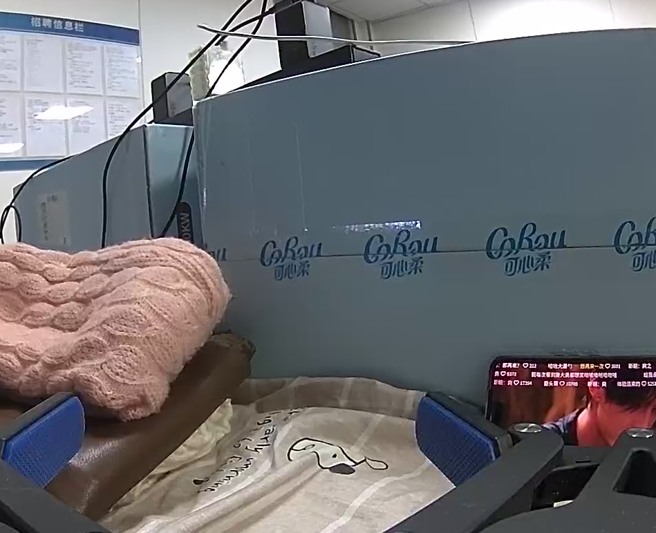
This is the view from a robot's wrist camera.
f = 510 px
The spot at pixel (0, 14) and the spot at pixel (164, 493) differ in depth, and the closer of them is the spot at pixel (164, 493).
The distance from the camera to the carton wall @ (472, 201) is 333 millimeters.
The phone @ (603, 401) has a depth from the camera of 288 millimeters.
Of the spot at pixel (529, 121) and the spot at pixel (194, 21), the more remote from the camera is the spot at pixel (194, 21).
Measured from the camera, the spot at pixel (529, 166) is 313 millimeters away.
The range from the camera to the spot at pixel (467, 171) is 332 millimeters.
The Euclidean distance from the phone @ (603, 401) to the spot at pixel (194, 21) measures 3109 millimeters.
